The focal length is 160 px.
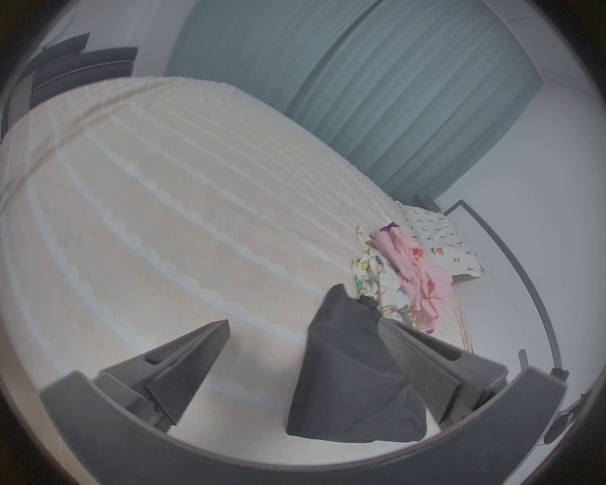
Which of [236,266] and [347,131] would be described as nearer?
[236,266]

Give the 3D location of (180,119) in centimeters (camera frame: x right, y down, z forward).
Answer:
(-31.7, -31.8, 29.9)

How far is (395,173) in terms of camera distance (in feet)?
4.396

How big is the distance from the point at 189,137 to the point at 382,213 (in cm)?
78.5

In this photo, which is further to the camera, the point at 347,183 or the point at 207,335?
the point at 347,183

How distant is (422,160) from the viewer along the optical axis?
3.902ft

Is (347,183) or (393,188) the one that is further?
(393,188)

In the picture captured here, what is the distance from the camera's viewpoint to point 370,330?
0.220 meters

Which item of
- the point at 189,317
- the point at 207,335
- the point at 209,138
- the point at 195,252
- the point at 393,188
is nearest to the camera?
the point at 207,335

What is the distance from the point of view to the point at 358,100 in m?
1.023

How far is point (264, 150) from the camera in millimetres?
426

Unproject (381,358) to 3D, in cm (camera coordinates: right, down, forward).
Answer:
(11.8, 17.4, 19.9)

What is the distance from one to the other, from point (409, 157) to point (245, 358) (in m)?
1.713

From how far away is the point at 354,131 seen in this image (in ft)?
3.918

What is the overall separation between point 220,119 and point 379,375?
719mm

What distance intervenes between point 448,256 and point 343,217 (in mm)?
744

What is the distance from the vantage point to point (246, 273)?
198 millimetres

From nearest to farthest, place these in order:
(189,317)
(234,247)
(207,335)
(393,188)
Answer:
(207,335) < (189,317) < (234,247) < (393,188)

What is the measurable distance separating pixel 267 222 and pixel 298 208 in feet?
0.321

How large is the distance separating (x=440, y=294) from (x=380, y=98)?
1472 mm

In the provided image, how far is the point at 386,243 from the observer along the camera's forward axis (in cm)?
38.3

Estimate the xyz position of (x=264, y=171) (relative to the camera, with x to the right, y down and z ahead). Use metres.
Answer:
(-0.089, -0.164, 0.359)

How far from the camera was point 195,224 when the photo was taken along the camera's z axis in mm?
194
